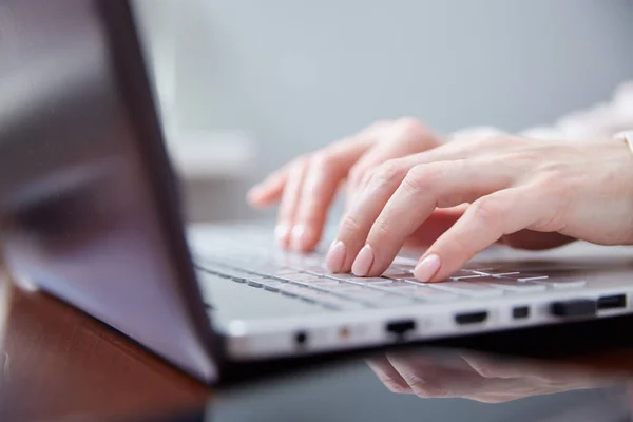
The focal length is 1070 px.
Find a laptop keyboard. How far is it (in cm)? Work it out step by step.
Position in the image: (362, 289)
Edge pixels: (197, 267), (580, 286)
Size in the image = √((580 - 197)² + (286 - 267)²) = 383 px
Actual size ≈ 16.0 cm
Depth = focal length × actual size / size in the image = 1070 × 16.0 / 383 = 44.7 cm
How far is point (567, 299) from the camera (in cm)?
40.8
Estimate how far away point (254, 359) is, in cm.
35.6
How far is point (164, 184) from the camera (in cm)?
32.7
